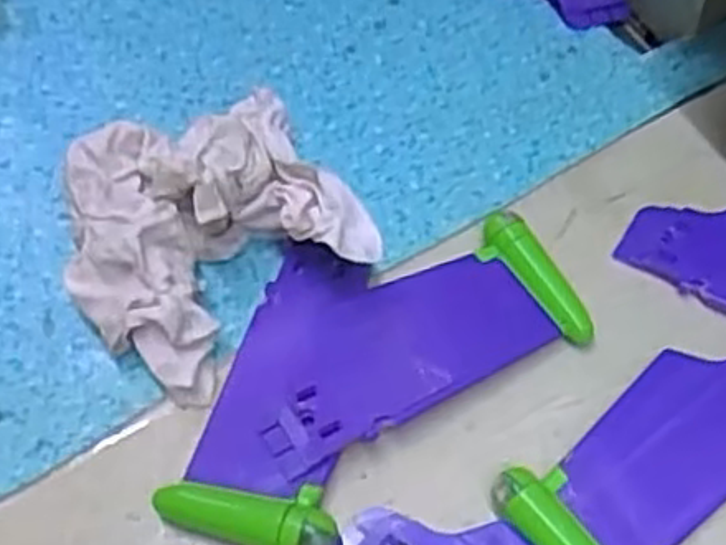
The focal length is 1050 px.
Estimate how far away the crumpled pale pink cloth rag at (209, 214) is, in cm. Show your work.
Edge pixels: (109, 351), (331, 172)
Real size ~ 7.4 cm
Apparent size = sqrt((331 - 109)**2 + (351 - 172)**2) = 285 px
Distance from the camera = focal length * real size / apparent size = 1050 * 7.4 / 285 = 27.3 cm
